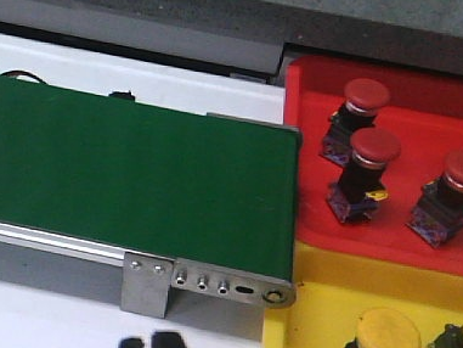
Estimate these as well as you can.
Of the red button seen at 365,93 and the red tray seen at 438,116, which lies nearer to the camera? Answer in JSON.

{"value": "red button"}

Across, is the red button seen at 365,93 bigger than 0.8 in? Answer in JSON.

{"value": true}

